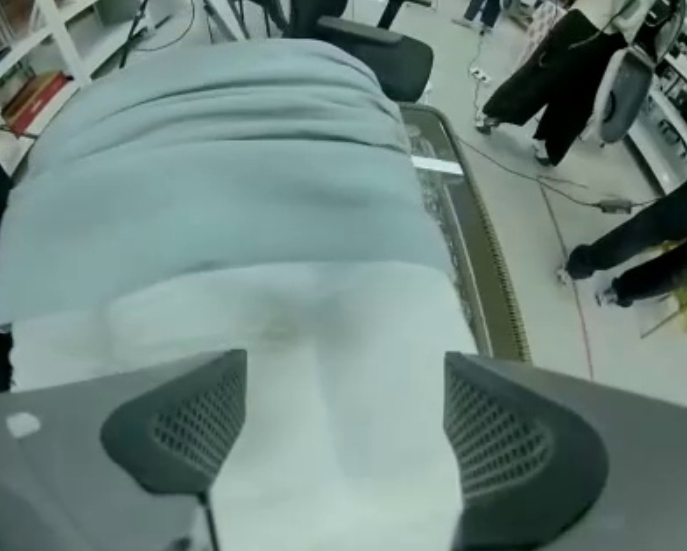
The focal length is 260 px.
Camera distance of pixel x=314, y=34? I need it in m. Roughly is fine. 0.67 m.
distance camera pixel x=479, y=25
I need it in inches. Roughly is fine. It's roughly 88 in from the lens.
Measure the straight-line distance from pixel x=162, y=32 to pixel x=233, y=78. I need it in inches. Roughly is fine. 115 in or so.
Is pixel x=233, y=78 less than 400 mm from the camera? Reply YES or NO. YES.
